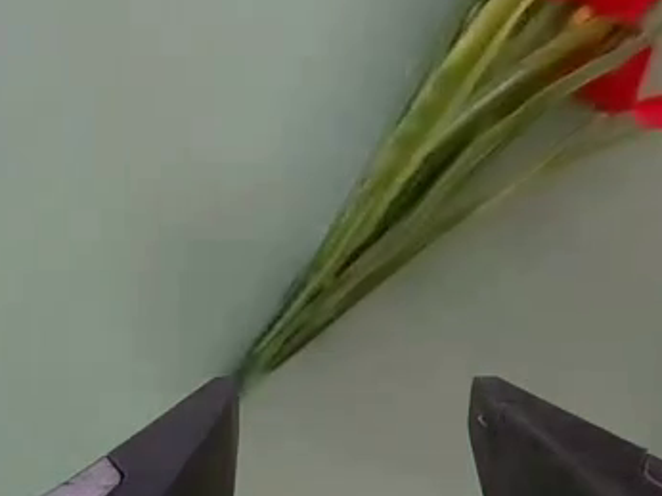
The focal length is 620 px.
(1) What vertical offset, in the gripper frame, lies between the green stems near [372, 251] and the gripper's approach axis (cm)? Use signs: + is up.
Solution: 0.9
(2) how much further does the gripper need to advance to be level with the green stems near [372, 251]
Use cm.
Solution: 6.7
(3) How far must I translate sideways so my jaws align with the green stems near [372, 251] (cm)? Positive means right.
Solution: 0.6
